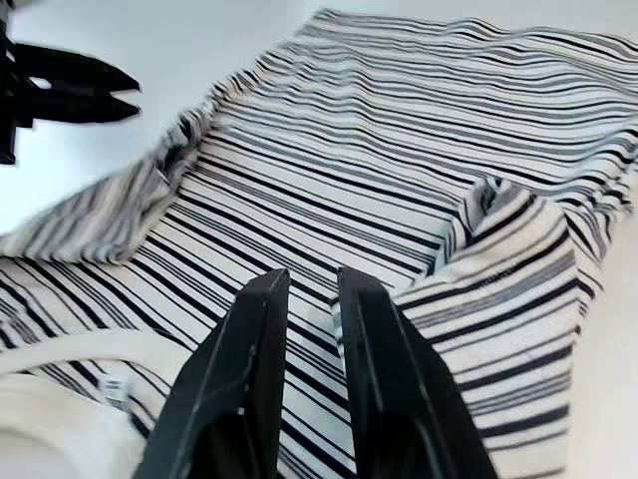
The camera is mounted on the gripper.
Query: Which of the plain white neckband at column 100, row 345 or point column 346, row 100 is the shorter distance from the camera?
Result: the plain white neckband at column 100, row 345
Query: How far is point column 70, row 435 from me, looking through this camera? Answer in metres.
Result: approximately 0.139 metres
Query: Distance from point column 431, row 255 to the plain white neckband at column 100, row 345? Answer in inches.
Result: approximately 7.3 inches
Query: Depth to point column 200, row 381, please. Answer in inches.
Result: approximately 2.3 inches
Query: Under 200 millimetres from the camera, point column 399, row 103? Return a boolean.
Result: false
